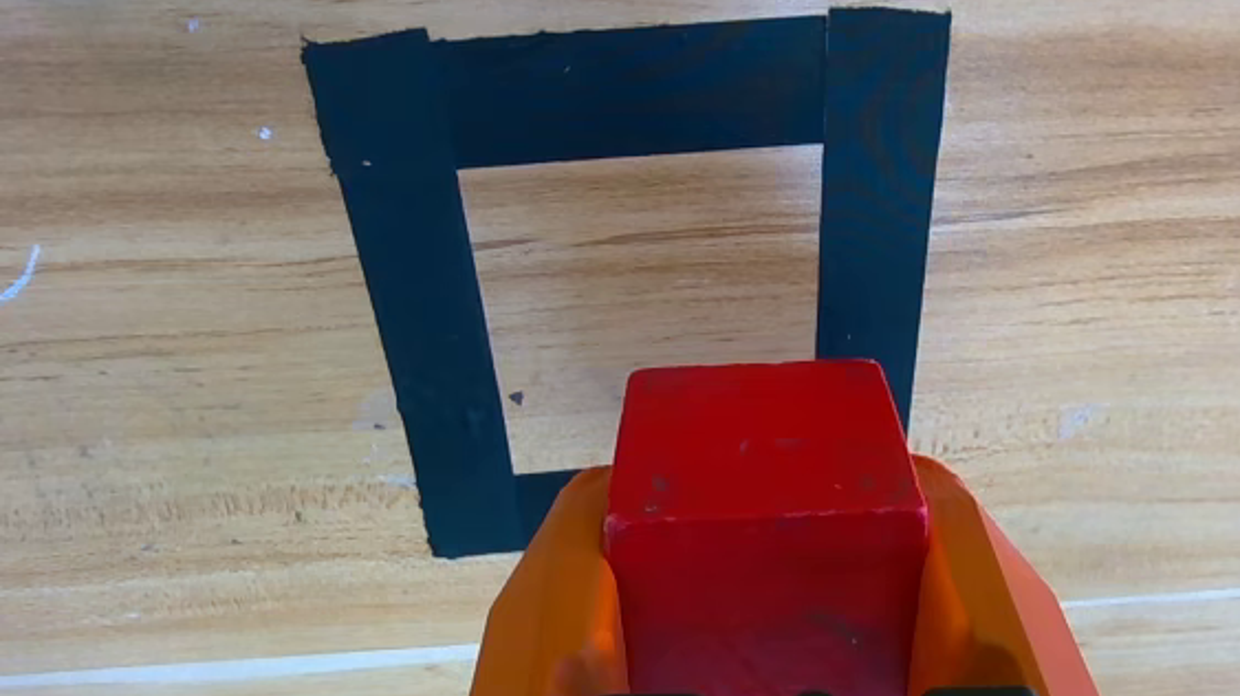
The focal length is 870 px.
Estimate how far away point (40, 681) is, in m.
0.203
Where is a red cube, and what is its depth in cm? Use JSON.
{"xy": [760, 485], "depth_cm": 11.0}
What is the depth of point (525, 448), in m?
0.176
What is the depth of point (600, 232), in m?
0.153
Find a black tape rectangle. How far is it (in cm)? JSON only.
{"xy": [417, 305], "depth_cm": 15.8}
